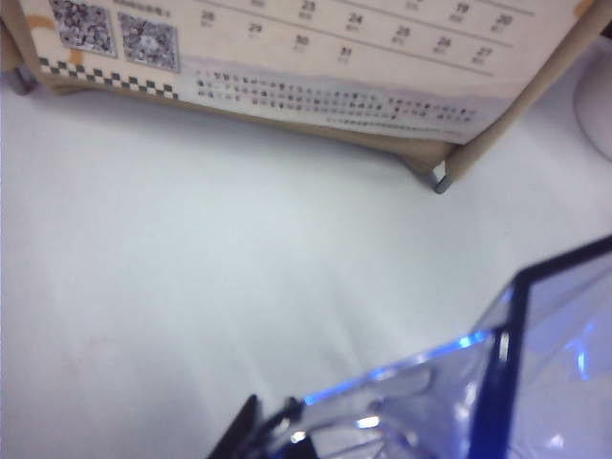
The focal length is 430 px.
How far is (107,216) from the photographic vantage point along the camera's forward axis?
6.77 inches

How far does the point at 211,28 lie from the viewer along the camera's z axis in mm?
136

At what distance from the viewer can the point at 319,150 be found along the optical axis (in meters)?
0.20

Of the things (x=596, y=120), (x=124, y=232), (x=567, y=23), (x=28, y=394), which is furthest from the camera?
(x=596, y=120)

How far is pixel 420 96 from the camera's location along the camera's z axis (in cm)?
15.0

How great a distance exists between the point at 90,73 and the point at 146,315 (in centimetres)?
9.0

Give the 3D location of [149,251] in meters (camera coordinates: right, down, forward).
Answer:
(-0.064, 0.008, 0.170)

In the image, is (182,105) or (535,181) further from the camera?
(535,181)

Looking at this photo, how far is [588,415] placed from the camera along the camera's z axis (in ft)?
0.58

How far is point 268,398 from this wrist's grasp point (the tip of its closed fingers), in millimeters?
69

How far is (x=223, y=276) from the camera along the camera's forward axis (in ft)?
0.56

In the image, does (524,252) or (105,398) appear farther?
(524,252)

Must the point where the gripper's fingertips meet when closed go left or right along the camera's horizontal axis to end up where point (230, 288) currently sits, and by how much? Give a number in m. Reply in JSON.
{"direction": "left", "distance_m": 0.024}

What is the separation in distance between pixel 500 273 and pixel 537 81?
9.0 cm

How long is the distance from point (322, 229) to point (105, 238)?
87 mm

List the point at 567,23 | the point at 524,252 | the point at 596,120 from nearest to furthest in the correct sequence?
the point at 567,23, the point at 524,252, the point at 596,120

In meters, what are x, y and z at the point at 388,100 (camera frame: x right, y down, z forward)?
(0.026, -0.046, 0.154)

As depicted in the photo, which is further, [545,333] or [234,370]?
[545,333]

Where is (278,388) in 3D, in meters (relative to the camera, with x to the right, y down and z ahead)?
(-0.013, 0.058, 0.161)

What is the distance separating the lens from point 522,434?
16.7 cm

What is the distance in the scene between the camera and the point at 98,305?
0.522ft

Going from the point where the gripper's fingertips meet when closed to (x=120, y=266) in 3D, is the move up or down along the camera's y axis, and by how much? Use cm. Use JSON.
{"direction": "up", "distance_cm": 2.4}

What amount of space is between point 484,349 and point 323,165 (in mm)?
104

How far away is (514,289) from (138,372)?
6.25 inches

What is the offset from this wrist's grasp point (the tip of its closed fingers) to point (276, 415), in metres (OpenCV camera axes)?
(-0.004, 0.029, 0.062)

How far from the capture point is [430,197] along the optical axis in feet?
0.67

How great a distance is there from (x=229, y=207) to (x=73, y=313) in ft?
0.23
